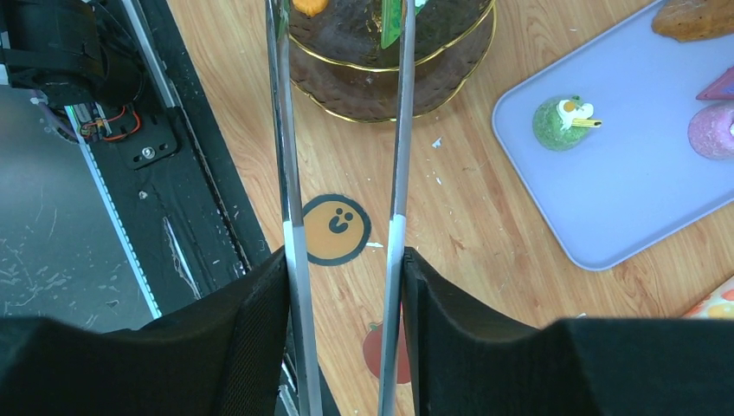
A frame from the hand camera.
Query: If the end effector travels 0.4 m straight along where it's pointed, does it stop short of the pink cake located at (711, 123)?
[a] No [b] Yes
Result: [a] No
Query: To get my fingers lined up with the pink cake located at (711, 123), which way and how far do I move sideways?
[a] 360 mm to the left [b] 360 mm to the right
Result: [b] 360 mm to the right
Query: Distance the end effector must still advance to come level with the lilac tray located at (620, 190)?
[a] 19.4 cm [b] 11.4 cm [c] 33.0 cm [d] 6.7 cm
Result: [a] 19.4 cm
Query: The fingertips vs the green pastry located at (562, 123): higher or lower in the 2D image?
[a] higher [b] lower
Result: [b] lower
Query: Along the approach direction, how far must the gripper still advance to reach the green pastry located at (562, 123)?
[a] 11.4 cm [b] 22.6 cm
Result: [b] 22.6 cm
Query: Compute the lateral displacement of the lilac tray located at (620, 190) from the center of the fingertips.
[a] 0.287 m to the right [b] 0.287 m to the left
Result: [a] 0.287 m to the right
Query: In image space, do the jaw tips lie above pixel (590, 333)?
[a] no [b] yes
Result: [b] yes
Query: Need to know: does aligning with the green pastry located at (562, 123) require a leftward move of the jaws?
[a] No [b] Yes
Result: [a] No
